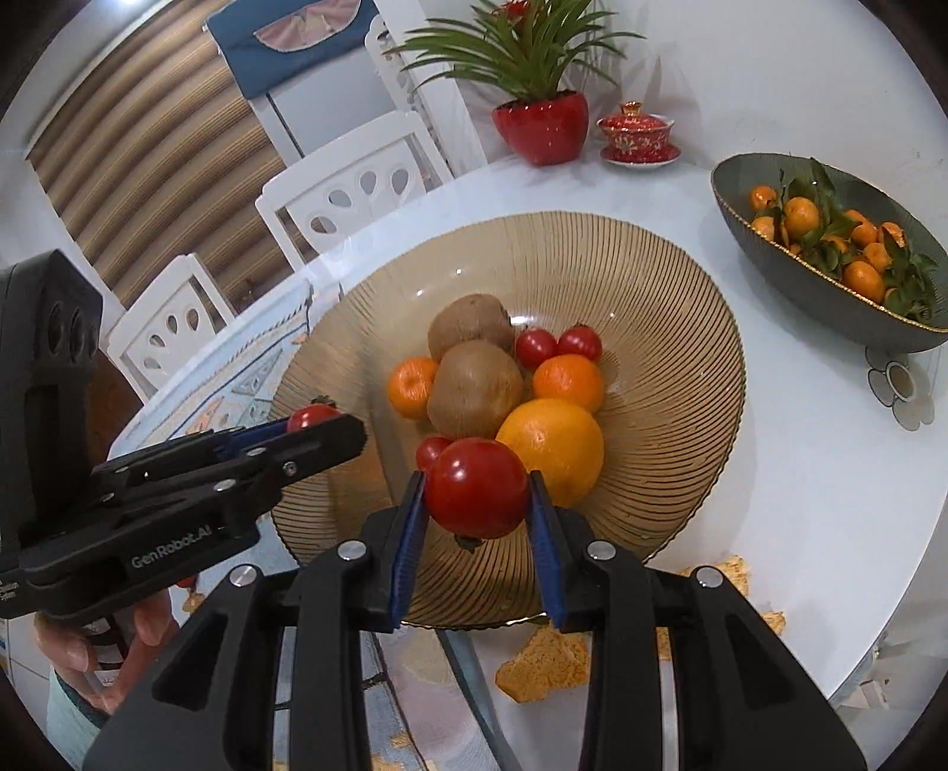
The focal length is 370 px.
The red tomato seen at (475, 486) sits 100 millimetres from the camera.
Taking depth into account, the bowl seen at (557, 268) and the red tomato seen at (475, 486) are 201 millimetres apart.
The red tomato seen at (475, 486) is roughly 31 millimetres across.
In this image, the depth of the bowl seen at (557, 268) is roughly 253 millimetres.
